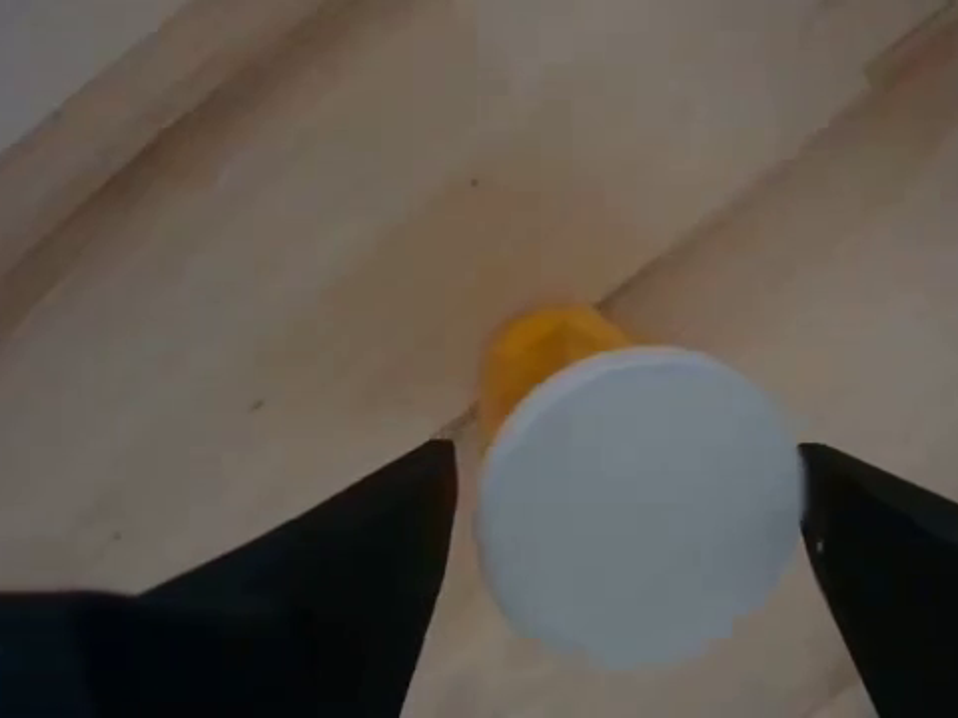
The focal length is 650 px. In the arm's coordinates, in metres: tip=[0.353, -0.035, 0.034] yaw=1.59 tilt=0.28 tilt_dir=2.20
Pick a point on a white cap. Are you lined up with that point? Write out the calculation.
White cap: pixel (633, 499)
Going straight down, the gripper lands at: (636, 477)
Error right in the image ≈ -0.008 m
Error up in the image ≈ 0.007 m (measured in the arm's xy plane; from this camera angle, the point appears below the landing spot)
Image right, in the arm's axes = (cos(yaw), sin(yaw)) = (cos(1.59), sin(1.59)) = (-0.019, 1.000)
Image up, in the arm's axes = (-sin(yaw), cos(yaw)) = (-1.000, -0.019)
Move = error right × image right + error up × image up = -0.008 × (-0.019, 1.000) + 0.007 × (-1.000, -0.019) = (-0.007, -0.008) m
Goal = tip + move = (0.353, -0.035) + (-0.007, -0.008) = (0.346, -0.043) m
Length of the move = √((-0.007)² + (-0.008)²) = 0.011 m
Lined up (within 0.02 m)? 0.011 < 0.02, so yes
